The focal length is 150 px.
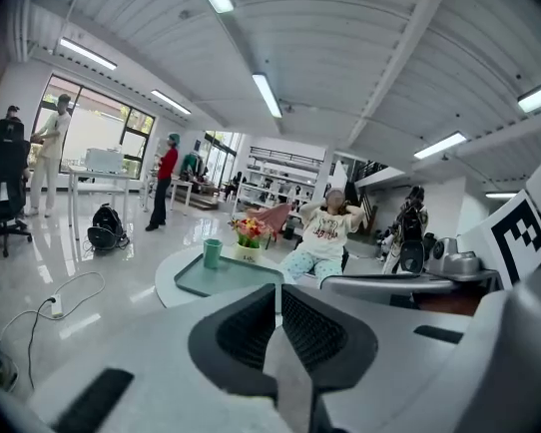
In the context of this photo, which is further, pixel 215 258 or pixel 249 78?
pixel 249 78

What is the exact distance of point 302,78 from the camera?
70.70 inches

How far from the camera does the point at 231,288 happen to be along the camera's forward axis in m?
0.433

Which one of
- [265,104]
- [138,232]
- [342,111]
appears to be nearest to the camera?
[138,232]

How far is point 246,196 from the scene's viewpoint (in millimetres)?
3811

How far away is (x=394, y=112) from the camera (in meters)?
1.719

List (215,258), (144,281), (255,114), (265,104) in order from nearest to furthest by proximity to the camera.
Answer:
(215,258), (144,281), (265,104), (255,114)

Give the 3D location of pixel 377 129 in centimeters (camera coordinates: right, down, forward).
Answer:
(217.9, -178.2, 238.9)

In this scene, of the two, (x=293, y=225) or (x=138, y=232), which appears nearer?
(x=138, y=232)

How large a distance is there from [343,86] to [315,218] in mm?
2158

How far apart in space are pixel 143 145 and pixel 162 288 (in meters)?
5.575

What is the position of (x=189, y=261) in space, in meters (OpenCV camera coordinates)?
(-0.295, 0.166, 0.504)

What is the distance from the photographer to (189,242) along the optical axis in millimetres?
2038

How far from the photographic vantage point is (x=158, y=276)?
0.372 m

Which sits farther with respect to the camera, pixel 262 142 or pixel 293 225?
pixel 262 142

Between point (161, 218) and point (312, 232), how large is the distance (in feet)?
7.675

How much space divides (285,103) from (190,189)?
8.865 feet

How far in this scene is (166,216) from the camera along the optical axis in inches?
106.85

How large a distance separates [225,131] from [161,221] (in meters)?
3.515

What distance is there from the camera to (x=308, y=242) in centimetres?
123.0

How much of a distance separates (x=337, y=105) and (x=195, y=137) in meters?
4.852

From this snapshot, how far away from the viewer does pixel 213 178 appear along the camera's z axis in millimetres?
5311

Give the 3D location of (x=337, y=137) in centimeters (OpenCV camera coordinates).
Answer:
(171.8, -204.0, 337.3)
